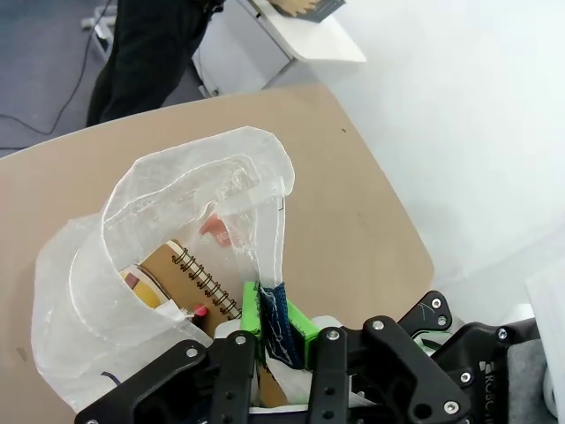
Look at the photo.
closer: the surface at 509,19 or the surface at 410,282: the surface at 410,282
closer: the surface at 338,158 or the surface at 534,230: the surface at 338,158
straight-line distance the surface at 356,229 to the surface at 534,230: 96.5cm
